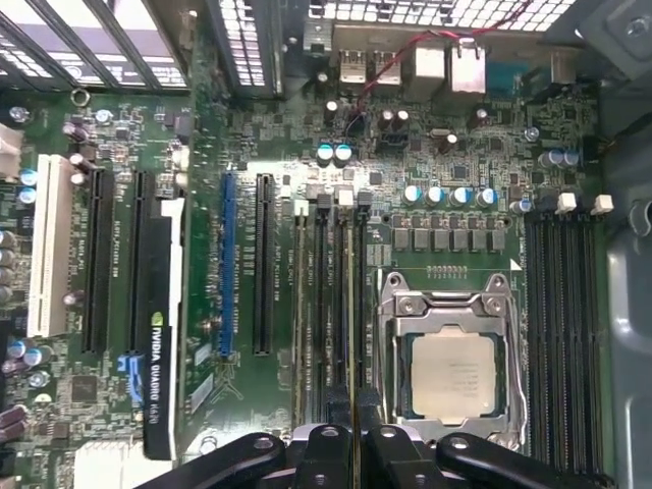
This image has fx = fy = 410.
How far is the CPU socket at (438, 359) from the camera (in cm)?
21.4
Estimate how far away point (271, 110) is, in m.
0.214
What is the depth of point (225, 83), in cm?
18.8
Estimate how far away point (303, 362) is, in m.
0.203
